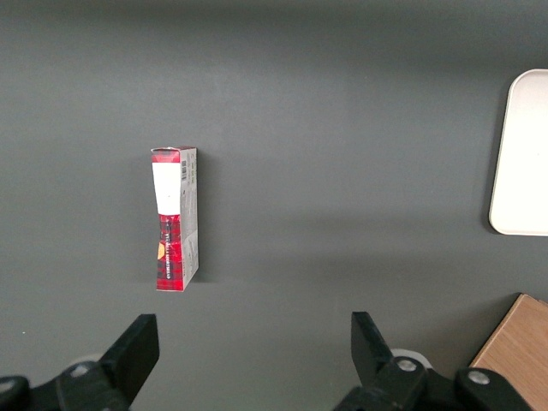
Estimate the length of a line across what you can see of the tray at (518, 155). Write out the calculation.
Actual span ≈ 25.2 cm
Opposite edges: (518, 77), (518, 235)
Apparent span = 235 − 77 = 158 px
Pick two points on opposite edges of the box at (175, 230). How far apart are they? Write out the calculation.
Actual span ≈ 20.5 cm
Opposite edges: (173, 147), (177, 291)
Apparent span = √((177 − 173)² + (291 − 147)²) = 144 px
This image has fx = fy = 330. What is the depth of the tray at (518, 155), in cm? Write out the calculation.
Distance = focal length × actual span ÷ apparent span = 330 × 25.2 ÷ 158 = 52.6 cm
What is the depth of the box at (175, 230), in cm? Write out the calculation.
Distance = focal length × actual span ÷ apparent span = 330 × 20.5 ÷ 144 = 47.0 cm
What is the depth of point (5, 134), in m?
0.499
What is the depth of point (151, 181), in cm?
53.4
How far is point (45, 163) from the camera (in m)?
0.527
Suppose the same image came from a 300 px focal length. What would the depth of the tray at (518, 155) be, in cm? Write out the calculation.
Distance = focal length × actual span ÷ apparent span = 300 × 25.2 ÷ 158 = 47.8 cm
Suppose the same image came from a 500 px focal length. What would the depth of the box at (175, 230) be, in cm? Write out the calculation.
Distance = focal length × actual span ÷ apparent span = 500 × 20.5 ÷ 144 = 71.2 cm
